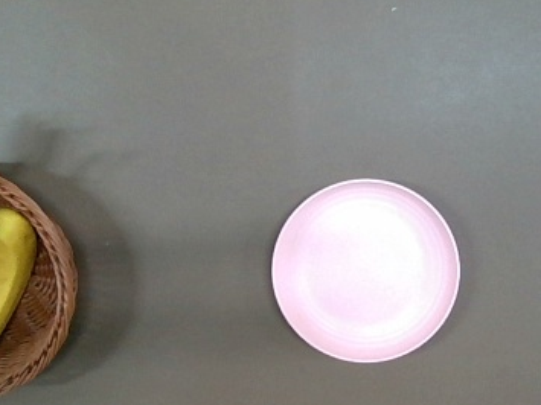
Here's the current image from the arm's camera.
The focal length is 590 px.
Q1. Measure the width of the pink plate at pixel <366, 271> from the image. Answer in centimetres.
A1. 20 cm

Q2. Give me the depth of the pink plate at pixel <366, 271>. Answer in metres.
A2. 0.63 m

